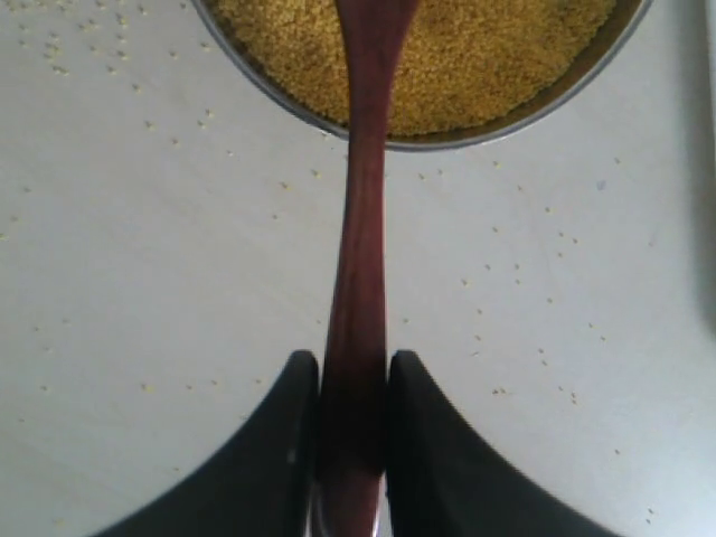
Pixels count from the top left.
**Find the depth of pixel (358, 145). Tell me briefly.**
The camera is 0.110 m from pixel (358, 145).

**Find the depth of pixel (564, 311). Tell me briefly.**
The camera is 0.257 m from pixel (564, 311).

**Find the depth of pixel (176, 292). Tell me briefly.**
The camera is 0.231 m from pixel (176, 292).

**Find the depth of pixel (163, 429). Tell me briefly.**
The camera is 0.249 m from pixel (163, 429).

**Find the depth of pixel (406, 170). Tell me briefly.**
The camera is 0.228 m from pixel (406, 170).

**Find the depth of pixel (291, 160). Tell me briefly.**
The camera is 0.221 m from pixel (291, 160).

